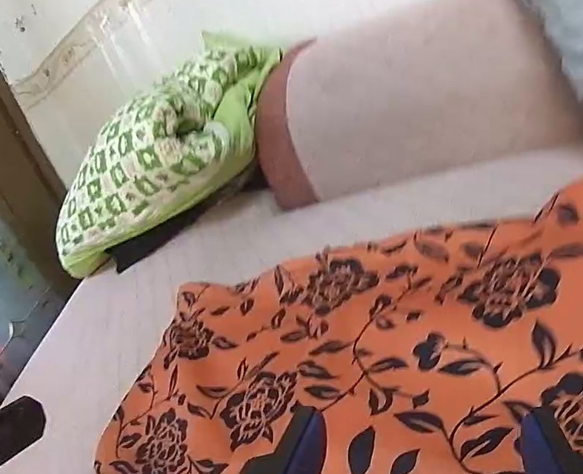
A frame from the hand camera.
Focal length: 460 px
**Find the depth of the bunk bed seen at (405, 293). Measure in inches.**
Not visible.

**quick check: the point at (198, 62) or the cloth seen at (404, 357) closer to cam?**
cloth seen at (404, 357)

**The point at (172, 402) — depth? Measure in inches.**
15.2

